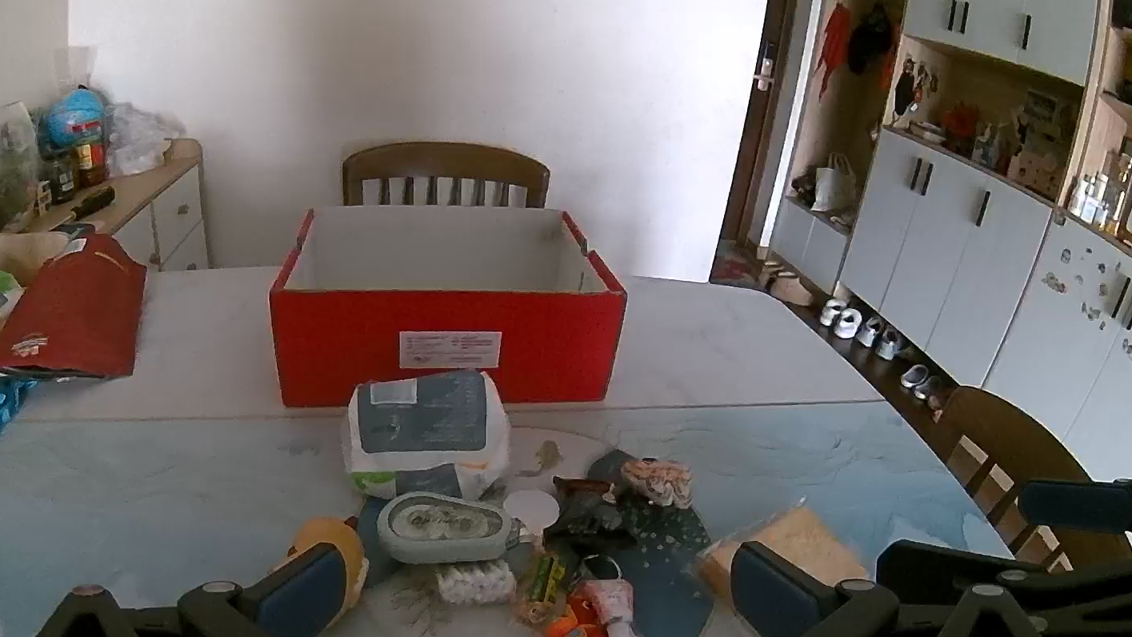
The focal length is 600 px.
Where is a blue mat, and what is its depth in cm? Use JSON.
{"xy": [145, 479], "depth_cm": 38.8}
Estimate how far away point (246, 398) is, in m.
0.483
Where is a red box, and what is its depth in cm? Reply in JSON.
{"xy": [446, 345], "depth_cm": 47.0}
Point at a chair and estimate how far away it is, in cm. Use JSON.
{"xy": [446, 172], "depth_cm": 124.9}
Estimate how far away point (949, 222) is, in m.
1.875
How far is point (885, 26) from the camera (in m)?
2.228
